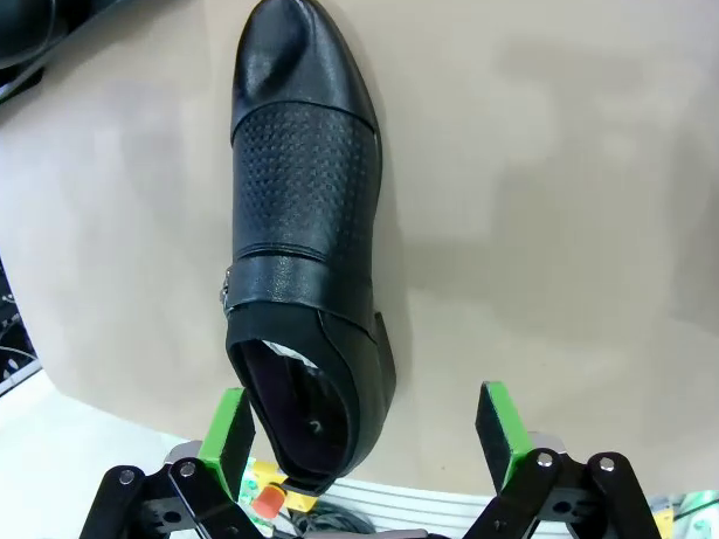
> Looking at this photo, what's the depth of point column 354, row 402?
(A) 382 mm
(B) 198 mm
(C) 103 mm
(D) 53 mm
(B) 198 mm
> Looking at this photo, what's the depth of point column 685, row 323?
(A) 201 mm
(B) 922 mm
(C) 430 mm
(A) 201 mm
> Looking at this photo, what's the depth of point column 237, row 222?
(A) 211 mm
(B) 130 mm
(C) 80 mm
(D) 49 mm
(A) 211 mm
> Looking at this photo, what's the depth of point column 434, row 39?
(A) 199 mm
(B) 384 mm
(A) 199 mm
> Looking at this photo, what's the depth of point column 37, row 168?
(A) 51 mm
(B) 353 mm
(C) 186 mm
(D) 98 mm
(B) 353 mm
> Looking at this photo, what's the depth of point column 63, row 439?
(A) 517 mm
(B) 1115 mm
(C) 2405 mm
(B) 1115 mm
